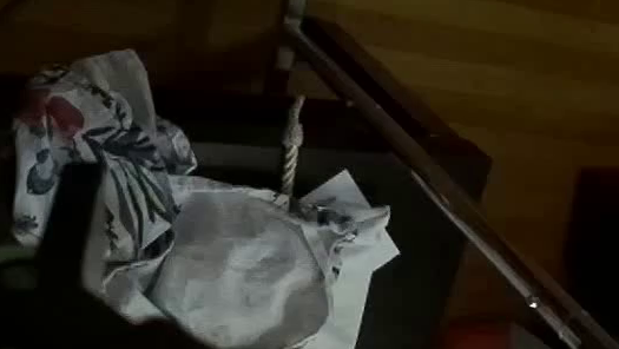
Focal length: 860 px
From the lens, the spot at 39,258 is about one hundred twenty millimetres away.
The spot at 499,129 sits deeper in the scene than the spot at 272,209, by six hundred eighty-three millimetres.
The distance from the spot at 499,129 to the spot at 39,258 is one thousand four hundred fifty-five millimetres.
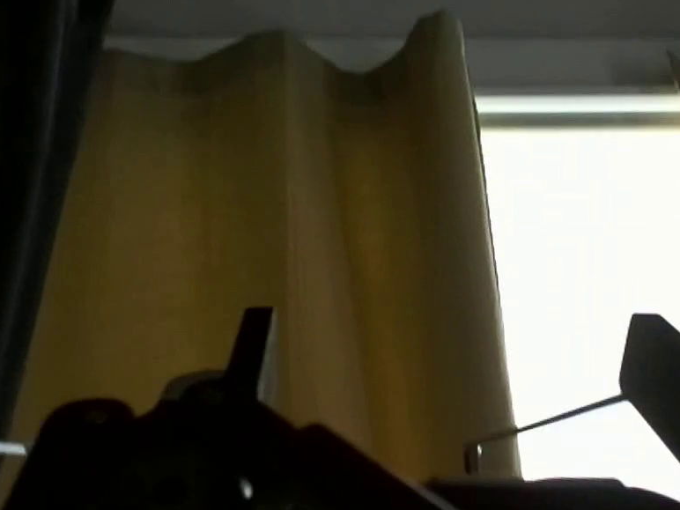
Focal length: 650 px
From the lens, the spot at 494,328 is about nine hundred seventy-five millimetres away.
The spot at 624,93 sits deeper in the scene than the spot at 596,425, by two hundred seventy-three millimetres.
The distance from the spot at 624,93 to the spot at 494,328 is seven hundred twenty-five millimetres.
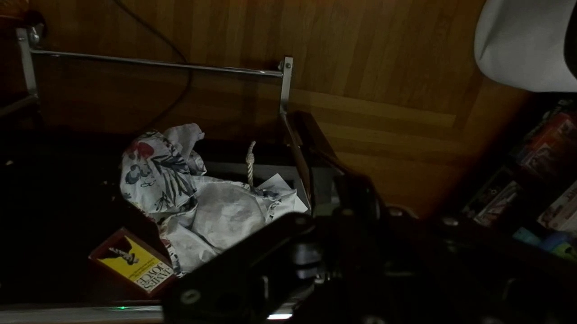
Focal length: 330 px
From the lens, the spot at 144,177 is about six hundred eighty-three millimetres away.
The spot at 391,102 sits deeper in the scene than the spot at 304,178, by five hundred forty-four millimetres.
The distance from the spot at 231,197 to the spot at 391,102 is seven hundred seventy-two millimetres.
